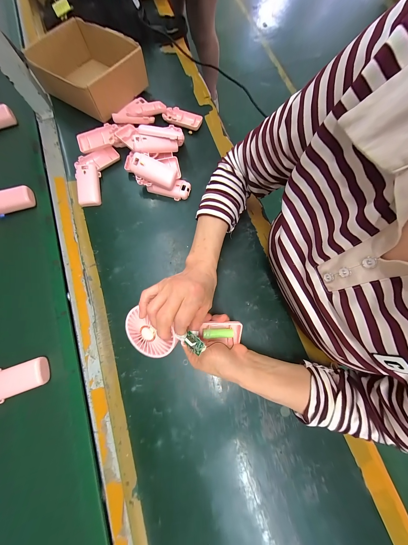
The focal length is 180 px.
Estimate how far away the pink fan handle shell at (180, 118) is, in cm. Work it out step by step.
Edge pixels: (163, 112), (201, 125)
Actual size ≈ 9.9 cm
Size in the image = √((201 − 163)² + (125 − 112)²) = 40 px
Depth = focal length × actual size / size in the image = 180 × 9.9 / 40 = 44.5 cm
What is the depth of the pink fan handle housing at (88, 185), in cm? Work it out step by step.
Edge pixels: (87, 164), (90, 206)
Actual size ≈ 9.2 cm
Size in the image = √((90 − 87)² + (206 − 164)²) = 42 px
Depth = focal length × actual size / size in the image = 180 × 9.2 / 42 = 39.4 cm
